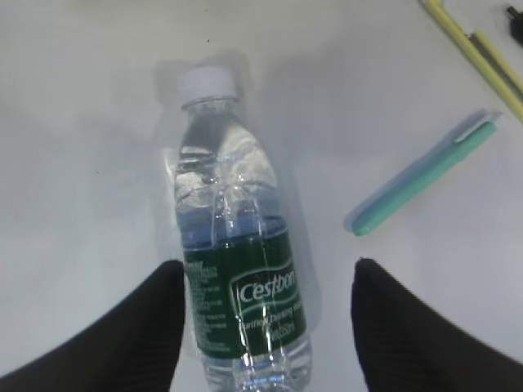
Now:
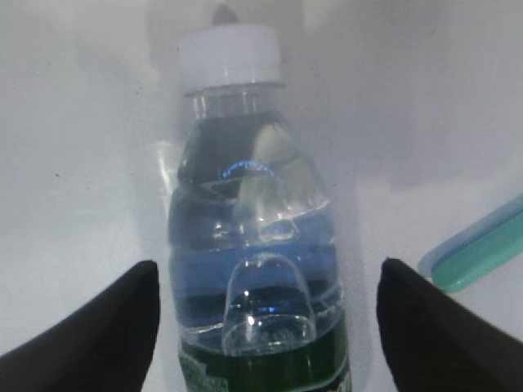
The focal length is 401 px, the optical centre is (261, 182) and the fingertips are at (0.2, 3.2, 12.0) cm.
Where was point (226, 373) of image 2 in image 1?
[215, 262]
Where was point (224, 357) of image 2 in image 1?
[213, 250]
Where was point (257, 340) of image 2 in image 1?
[231, 236]
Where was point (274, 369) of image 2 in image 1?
[242, 252]
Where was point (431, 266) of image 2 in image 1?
[352, 223]
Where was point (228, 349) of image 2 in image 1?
[215, 245]
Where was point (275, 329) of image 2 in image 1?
[242, 229]
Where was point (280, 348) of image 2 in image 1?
[245, 239]
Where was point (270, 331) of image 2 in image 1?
[239, 229]
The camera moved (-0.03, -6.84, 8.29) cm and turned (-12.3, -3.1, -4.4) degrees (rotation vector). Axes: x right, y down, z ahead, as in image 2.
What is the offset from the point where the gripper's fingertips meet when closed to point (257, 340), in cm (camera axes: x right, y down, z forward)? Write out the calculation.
Match in image 1: (231, 236)
Lens distortion: small
With the camera's turn undone = (231, 236) rotated by (12.3, 3.1, 4.4) degrees = (252, 148)
Parallax in y = 148 - 340 = -192 px
Pixels from centre = 148 - 182 = -34 px
Depth = (focal length * move down - pixels from centre * move ahead) / parallax = (401 * (-6.84) - (-34) * 8.29) / (-192) = (-2742.84 - (-281.86)) / (-192) = -2460.98 / (-192) = 12.8 cm
Right of the camera = (x - centre x) * depth / focal length = (257 - 261) * 12.8 / 401 = -0.1 cm
Down from the camera = (y - centre y) * depth / focal length = (340 - 182) * 12.8 / 401 = 5.0 cm
Offset = (right, down, depth) - fingertips = (-0.1, 5.0, 12.8) - (0.2, 3.2, 12.0) = (-0.3, 1.8, 0.8) cm
Between the fingers? no
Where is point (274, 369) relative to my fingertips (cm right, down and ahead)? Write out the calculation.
Match in image 1: (242, 252)
Lens distortion: small
With the camera's turn undone = (242, 252) rotated by (12.3, 3.1, 4.4) degrees = (262, 164)
Parallax in y = 164 - 369 = -205 px
Pixels from centre = 164 - 182 = -18 px
Depth = (focal length * move down - pixels from centre * move ahead) / parallax = (401 * (-6.84) - (-18) * 8.29) / (-205) = (-2742.84 - (-149.22)) / (-205) = -2593.62 / (-205) = 12.7 cm
Right of the camera = (x - centre x) * depth / focal length = (274 - 261) * 12.7 / 401 = 0.4 cm
Down from the camera = (y - centre y) * depth / focal length = (369 - 182) * 12.7 / 401 = 5.9 cm
Offset = (right, down, depth) - fingertips = (0.4, 5.9, 12.7) - (0.2, 3.2, 12.0) = (0.2, 2.7, 0.7) cm
Between the fingers? no
